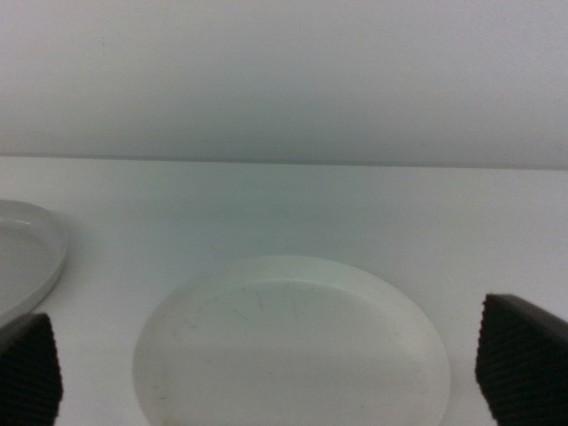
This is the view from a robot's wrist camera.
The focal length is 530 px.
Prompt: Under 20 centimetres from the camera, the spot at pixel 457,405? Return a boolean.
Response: false

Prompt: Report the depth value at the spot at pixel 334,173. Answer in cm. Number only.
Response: 56.9

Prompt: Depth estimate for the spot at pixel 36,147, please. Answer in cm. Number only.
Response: 64.8

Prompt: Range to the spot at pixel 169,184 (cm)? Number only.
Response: 53.2

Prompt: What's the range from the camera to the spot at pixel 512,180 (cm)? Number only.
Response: 57.5

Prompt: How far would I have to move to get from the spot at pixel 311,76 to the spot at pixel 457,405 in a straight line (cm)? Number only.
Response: 39.6

